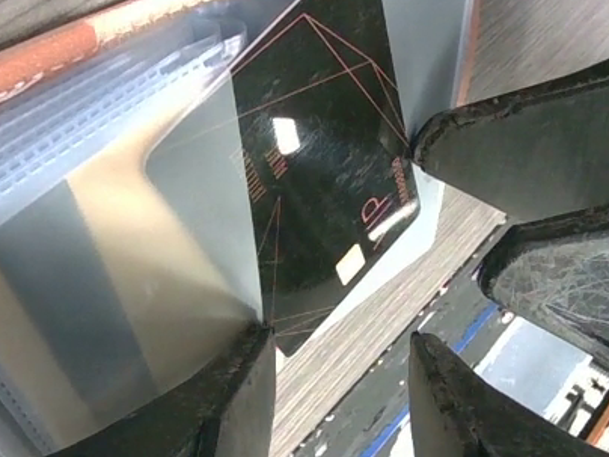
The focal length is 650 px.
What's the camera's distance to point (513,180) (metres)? 0.162 m.
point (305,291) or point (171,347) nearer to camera Point (171,347).
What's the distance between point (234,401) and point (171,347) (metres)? 0.032 m.
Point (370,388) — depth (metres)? 0.251 m.
